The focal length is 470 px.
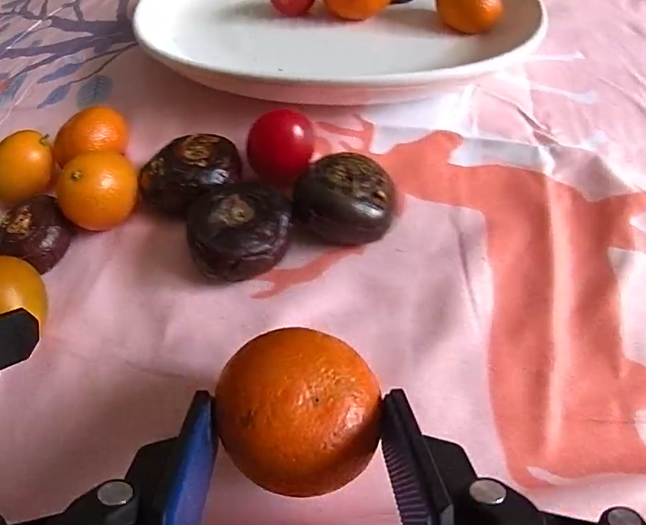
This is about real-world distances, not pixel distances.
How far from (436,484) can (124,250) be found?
6.23 inches

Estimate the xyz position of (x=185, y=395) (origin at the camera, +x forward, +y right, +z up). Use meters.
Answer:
(0.151, -0.046, -0.045)

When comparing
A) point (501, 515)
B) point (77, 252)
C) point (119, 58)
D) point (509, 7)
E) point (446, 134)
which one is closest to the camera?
point (501, 515)

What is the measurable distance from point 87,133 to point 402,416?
0.185 metres

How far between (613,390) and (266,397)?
0.401 feet

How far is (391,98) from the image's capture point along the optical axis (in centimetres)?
20.5

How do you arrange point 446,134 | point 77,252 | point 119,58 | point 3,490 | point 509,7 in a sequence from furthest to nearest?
point 119,58 > point 509,7 > point 446,134 > point 77,252 > point 3,490

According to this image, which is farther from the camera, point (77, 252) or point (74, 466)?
point (77, 252)

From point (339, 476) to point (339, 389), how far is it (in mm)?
22

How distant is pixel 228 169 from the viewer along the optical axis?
189 millimetres

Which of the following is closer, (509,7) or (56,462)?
(56,462)

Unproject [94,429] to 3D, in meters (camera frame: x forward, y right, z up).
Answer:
(0.144, -0.079, -0.058)

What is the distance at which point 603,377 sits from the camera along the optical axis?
144 millimetres

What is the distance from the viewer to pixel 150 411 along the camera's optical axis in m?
0.148

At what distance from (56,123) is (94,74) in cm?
5.0

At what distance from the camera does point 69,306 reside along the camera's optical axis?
17.3cm

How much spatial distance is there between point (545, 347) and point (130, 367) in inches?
5.85

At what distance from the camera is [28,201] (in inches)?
7.29

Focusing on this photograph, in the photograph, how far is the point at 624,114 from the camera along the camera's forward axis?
0.222m

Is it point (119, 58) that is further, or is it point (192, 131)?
point (119, 58)

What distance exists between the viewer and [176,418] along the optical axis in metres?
0.147

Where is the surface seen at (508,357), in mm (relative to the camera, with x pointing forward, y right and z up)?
(152, 64, -32)

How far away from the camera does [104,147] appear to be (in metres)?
0.200
